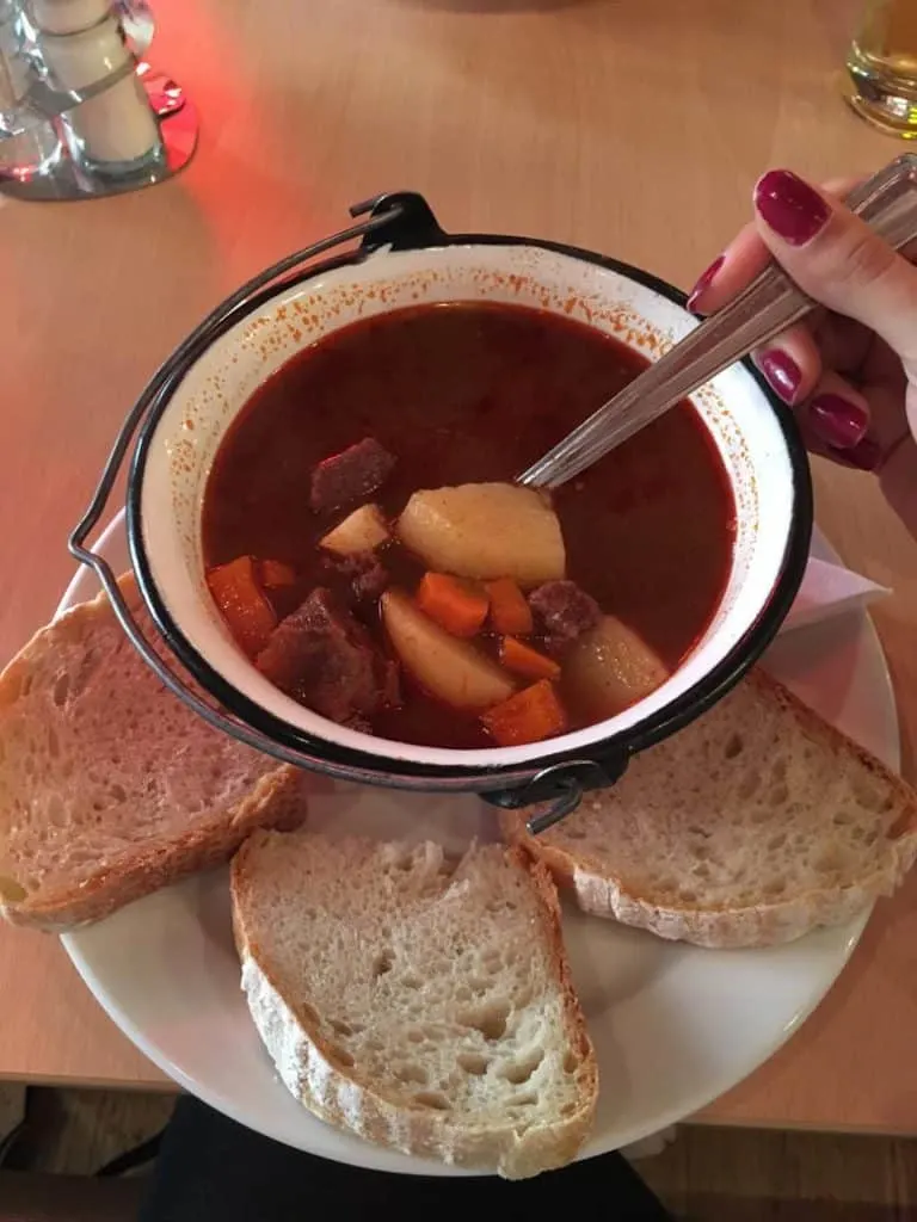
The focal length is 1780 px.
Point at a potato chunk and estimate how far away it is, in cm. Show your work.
Pixel: (486, 532)
Opposite edges: (400, 518), (564, 549)
Apparent size = √((564 − 400)² + (549 − 518)²) = 167 px
True size ≈ 4.4 cm
Depth = focal length × true size / apparent size = 1780 × 4.4 / 167 = 46.9 cm
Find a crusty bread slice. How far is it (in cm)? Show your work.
Pixel: (418, 995)
Opposite edges: (240, 851), (584, 1136)
Apparent size = √((584 − 240)² + (1136 − 851)²) = 447 px
True size ≈ 11.2 cm
Depth = focal length × true size / apparent size = 1780 × 11.2 / 447 = 44.6 cm
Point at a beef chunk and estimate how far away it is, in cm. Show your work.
Pixel: (328, 661)
Opposite edges: (278, 623), (388, 707)
Apparent size = √((388 − 278)² + (707 − 623)²) = 138 px
True size ≈ 3.4 cm
Depth = focal length × true size / apparent size = 1780 × 3.4 / 138 = 43.9 cm
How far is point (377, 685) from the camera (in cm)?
44.9
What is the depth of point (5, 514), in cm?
55.2
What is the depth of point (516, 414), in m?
0.504
